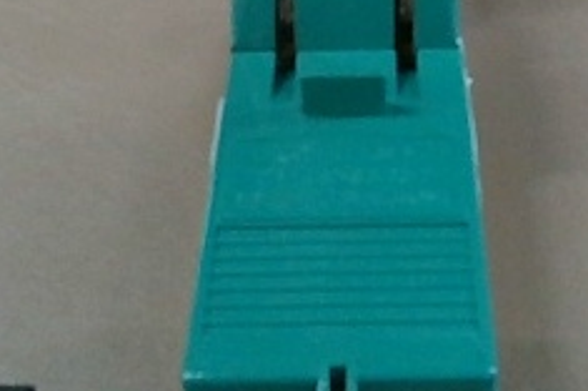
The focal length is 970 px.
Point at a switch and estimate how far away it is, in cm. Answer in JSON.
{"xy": [344, 194], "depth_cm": 15.3}
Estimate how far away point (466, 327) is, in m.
0.135
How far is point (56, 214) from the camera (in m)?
0.193
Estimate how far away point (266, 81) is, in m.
0.173
